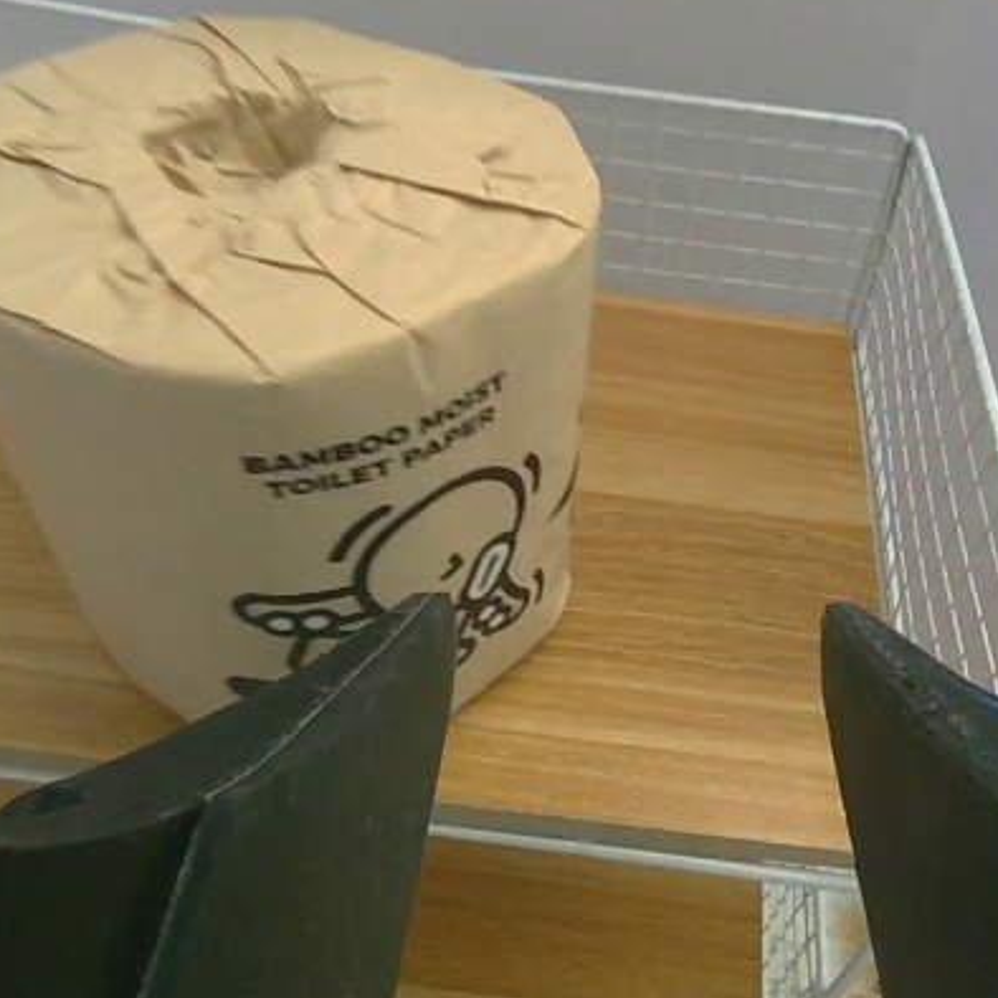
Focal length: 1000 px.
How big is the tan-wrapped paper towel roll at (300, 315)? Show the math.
Actual size ≈ 14.2 cm
Endpoints: (163, 29), (480, 689)
Apparent size = √((480 − 163)² + (689 − 29)²) = 732 px
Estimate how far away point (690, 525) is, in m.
0.266
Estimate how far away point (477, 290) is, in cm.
14.4
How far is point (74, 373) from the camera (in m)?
0.133
